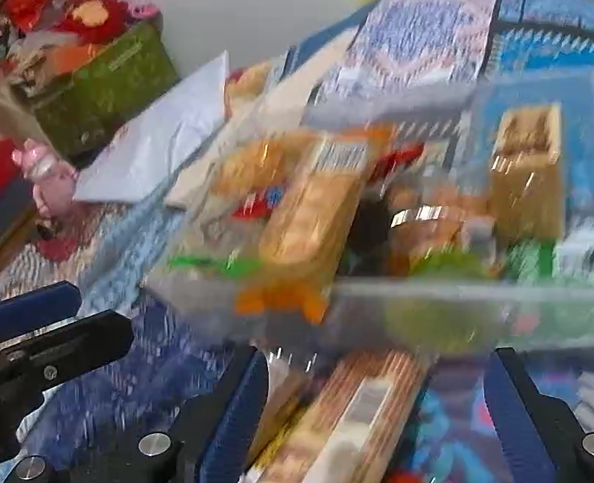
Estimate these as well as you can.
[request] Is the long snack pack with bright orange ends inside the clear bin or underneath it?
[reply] The pack with bright orange ends is inside the clear bin, leaning over its front edge.
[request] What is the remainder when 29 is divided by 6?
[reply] The remainder is 5, because 6 times 4 is 24.
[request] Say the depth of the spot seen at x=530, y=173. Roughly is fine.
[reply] The distance from the camera to the spot seen at x=530, y=173 is 0.20 m.
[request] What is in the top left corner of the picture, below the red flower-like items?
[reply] A green box
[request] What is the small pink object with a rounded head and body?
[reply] A toy figure
